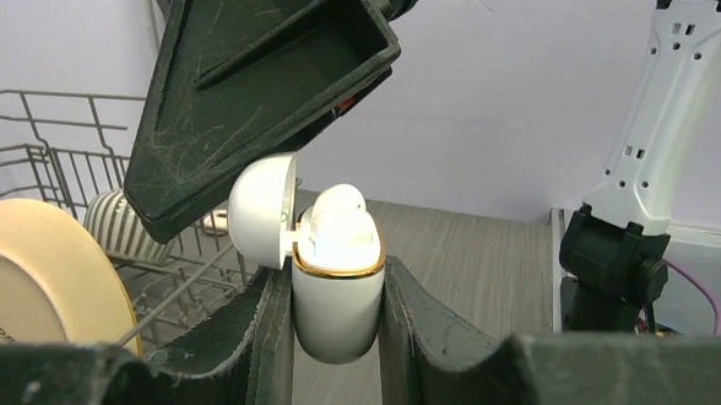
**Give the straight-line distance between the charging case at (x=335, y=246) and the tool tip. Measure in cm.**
4.1 cm

